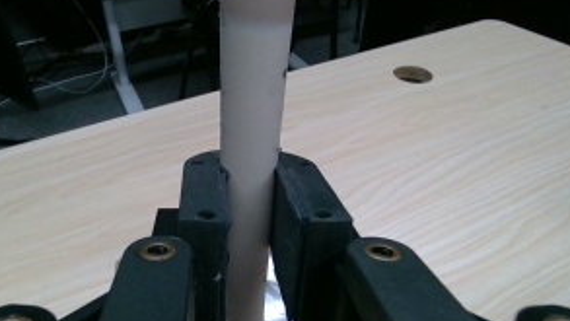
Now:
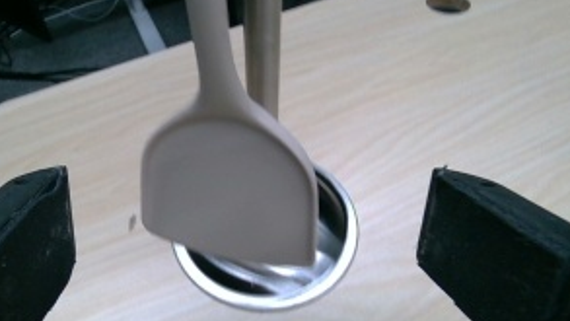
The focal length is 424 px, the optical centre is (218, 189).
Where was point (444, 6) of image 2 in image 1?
[409, 77]
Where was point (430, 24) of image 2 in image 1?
[399, 91]
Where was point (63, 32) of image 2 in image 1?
[49, 102]
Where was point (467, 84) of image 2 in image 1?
[437, 142]
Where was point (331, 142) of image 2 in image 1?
hidden
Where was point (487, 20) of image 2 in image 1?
[448, 89]
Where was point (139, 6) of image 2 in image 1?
[124, 81]
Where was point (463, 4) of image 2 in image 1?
[426, 76]
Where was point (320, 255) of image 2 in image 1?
hidden
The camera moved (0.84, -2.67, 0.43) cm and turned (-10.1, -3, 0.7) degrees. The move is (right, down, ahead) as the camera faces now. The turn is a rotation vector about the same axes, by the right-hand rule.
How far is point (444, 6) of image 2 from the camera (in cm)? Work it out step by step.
Same point in image 1: (409, 77)
Lens distortion: small
Without the rotation = (409, 77) rotated by (10.1, 3, -0.7) degrees = (449, -15)
Disparity in y = -15 − 6 = -21 px
Pixels from centre = -15 − 189 = -204 px
Depth = (focal length × move down − pixels from centre × move ahead) / disparity = (424 × (-2.67) − (-204) × 0.43) / (-21) = (-1132.08 − (-87.72)) / (-21) = -1044.36 / (-21) = 49.7 cm
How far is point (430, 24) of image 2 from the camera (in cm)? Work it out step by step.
Same point in image 1: (399, 91)
Lens distortion: small
Without the rotation = (399, 91) rotated by (10.1, 3, -0.7) degrees = (436, 2)
Disparity in y = 2 − 24 = -22 px
Pixels from centre = 2 − 189 = -187 px
Depth = (focal length × move down − pixels from centre × move ahead) / disparity = (424 × (-2.67) − (-187) × 0.43) / (-22) = (-1132.08 − (-80.41)) / (-22) = -1051.67 / (-22) = 47.8 cm
